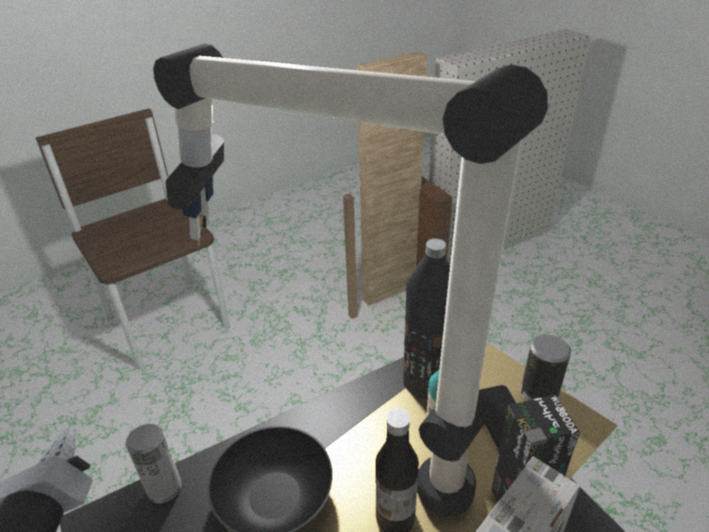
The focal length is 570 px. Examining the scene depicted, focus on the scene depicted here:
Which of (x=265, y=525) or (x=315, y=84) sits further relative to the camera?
(x=265, y=525)

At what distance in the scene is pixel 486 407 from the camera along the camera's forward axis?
3.303ft

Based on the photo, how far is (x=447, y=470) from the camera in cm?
81.6

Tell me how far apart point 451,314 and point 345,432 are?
42.4 centimetres

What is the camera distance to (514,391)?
3.426 ft

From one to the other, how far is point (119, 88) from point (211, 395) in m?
1.452

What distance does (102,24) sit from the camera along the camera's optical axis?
2.415 metres

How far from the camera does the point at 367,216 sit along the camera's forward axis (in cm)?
225.5

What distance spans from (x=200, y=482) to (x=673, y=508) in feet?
5.026

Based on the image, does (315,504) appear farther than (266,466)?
No

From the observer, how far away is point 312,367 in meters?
2.254

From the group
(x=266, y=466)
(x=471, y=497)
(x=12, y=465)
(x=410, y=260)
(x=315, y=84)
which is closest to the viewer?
(x=315, y=84)

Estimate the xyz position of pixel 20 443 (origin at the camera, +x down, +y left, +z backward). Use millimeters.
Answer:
(623, 1170, -2004)

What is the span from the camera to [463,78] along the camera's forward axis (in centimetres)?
215.1

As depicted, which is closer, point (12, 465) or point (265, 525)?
point (265, 525)

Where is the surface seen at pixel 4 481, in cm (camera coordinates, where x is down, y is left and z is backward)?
(25.3, 41.1, -67.1)

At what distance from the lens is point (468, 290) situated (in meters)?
0.615

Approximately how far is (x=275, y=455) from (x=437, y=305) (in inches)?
14.19

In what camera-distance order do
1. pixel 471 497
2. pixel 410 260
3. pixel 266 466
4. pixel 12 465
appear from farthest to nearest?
pixel 410 260 > pixel 12 465 > pixel 266 466 > pixel 471 497

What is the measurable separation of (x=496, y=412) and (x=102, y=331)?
6.484ft

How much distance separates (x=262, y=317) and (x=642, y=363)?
155.4cm

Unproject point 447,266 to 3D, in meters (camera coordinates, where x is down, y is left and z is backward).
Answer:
(0.001, -0.145, -0.896)

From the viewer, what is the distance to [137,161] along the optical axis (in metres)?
2.270
